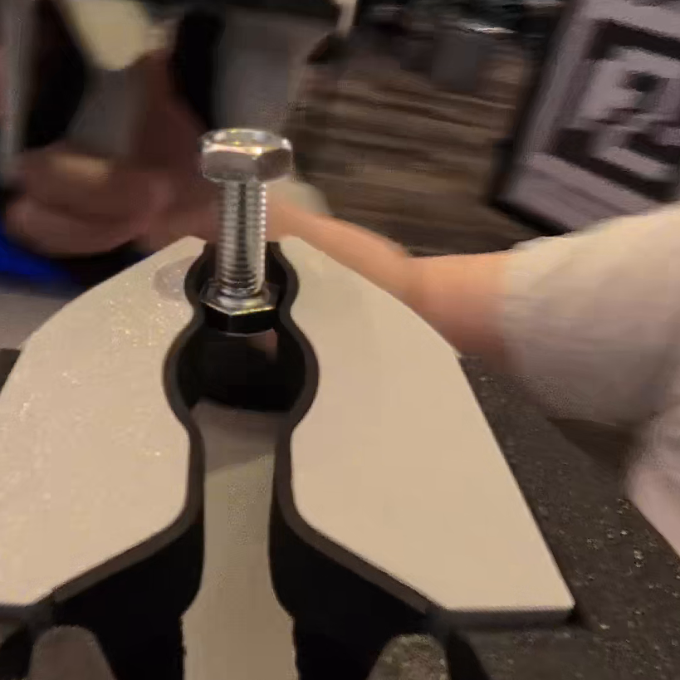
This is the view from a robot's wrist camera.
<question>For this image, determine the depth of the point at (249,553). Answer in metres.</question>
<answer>0.367 metres</answer>
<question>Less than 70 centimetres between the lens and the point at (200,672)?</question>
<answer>yes</answer>
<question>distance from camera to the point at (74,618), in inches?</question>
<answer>2.5 inches</answer>
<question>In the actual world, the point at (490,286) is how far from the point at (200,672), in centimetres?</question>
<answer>25.9 centimetres</answer>
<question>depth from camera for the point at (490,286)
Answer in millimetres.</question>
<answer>413 millimetres</answer>
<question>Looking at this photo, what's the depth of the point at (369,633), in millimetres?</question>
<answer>73 millimetres</answer>
